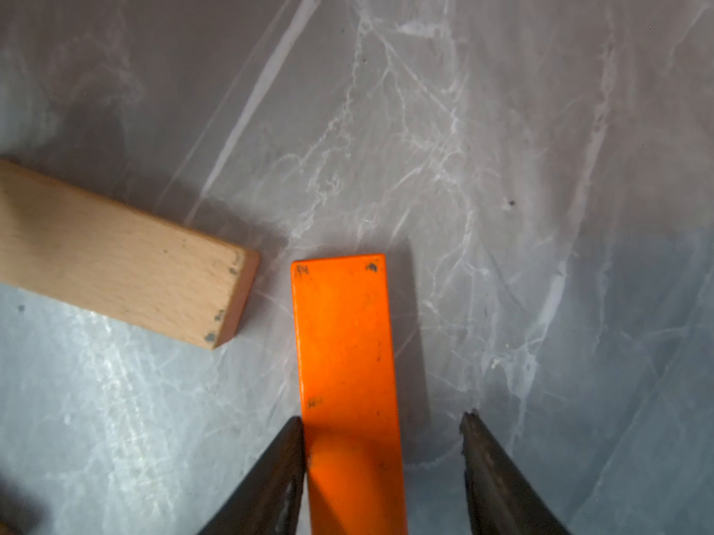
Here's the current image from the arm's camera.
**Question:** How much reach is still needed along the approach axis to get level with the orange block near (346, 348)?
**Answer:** ~0.009 m

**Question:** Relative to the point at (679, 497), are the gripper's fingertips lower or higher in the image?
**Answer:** Higher

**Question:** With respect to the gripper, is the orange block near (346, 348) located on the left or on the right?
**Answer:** Left

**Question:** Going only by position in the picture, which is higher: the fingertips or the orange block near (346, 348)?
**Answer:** The orange block near (346, 348)

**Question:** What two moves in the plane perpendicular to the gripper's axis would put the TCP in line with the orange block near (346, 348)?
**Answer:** Left 0.013 m / up 0.024 m

